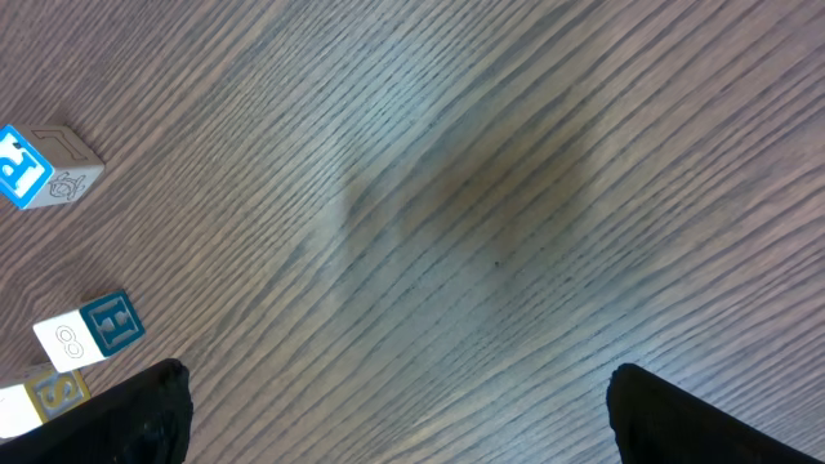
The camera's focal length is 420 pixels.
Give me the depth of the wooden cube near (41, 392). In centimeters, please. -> 23.9 centimeters
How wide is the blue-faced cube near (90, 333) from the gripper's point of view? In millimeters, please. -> 30 millimeters
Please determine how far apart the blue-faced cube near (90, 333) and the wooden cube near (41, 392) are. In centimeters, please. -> 6.0 centimeters
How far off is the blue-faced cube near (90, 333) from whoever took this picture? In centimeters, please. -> 22.0 centimeters
